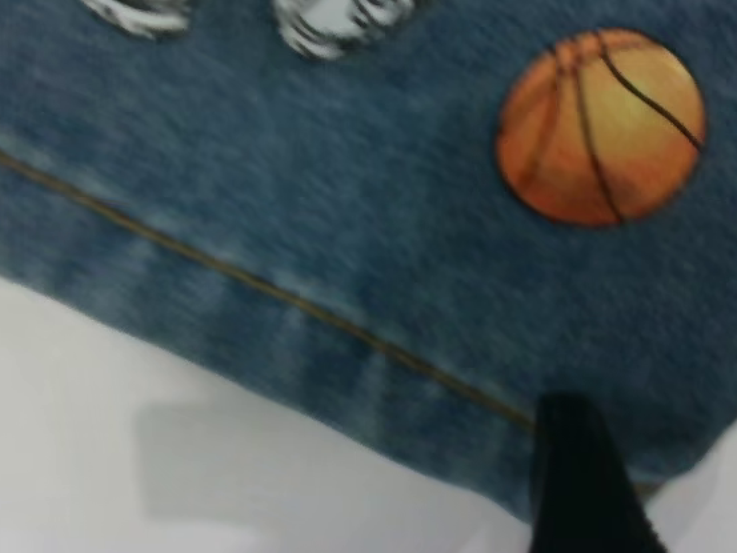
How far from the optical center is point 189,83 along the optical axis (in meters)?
0.11

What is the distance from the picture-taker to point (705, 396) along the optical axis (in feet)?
0.40

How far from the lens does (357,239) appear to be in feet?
0.37

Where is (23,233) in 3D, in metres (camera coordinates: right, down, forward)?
(-0.045, -0.006, 0.110)

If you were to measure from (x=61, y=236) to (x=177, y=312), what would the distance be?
18mm

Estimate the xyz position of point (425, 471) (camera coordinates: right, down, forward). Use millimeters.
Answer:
(9, 30, 127)

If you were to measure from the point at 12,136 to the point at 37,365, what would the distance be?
0.04 m

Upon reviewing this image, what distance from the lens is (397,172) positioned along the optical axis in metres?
0.11

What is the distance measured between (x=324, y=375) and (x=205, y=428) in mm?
23

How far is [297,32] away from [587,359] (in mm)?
61

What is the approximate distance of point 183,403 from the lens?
0.13 m

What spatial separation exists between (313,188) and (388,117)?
0.54 inches

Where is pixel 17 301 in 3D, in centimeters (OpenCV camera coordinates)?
(-5.0, 0.4, 11.8)

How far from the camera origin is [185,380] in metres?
0.12

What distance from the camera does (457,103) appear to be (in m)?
0.11

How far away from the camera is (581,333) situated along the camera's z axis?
118mm

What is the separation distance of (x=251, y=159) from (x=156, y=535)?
0.07 meters

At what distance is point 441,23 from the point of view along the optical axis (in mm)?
104
